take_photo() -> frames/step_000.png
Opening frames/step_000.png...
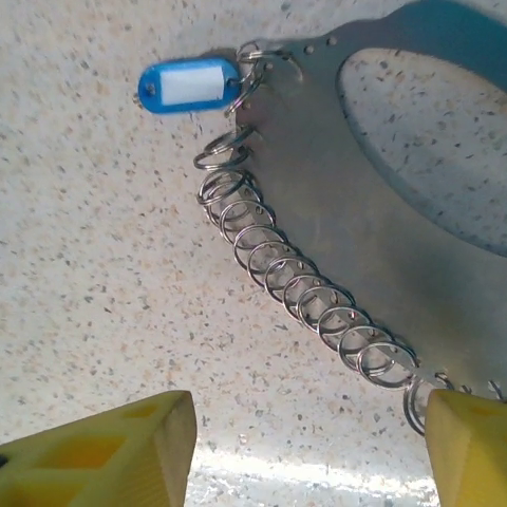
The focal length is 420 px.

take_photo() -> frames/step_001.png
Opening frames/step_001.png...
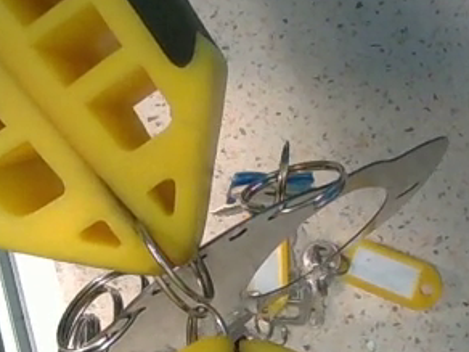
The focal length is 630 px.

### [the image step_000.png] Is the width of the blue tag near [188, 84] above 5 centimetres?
No

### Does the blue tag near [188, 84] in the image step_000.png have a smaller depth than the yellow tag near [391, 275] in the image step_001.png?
Yes

